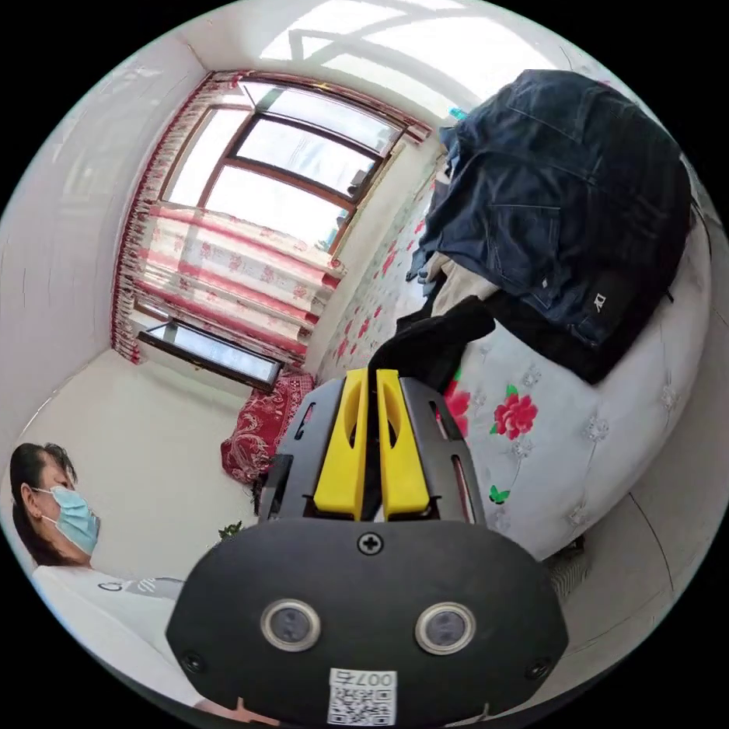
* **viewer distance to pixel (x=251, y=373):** 288 centimeters
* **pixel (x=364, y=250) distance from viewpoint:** 285 centimeters
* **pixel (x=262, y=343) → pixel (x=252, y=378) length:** 54 centimeters
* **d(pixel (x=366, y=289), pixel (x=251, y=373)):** 199 centimeters
